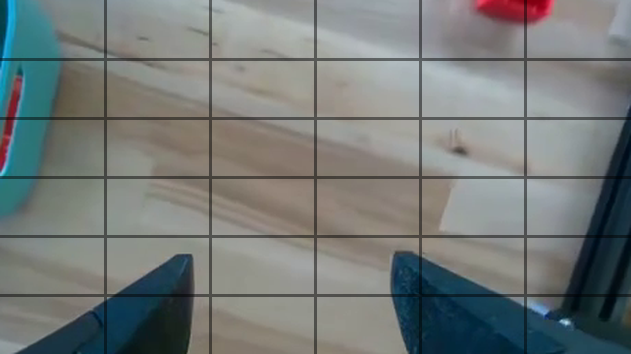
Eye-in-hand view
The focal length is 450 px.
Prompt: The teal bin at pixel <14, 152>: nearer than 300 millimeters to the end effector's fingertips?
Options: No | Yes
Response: Yes

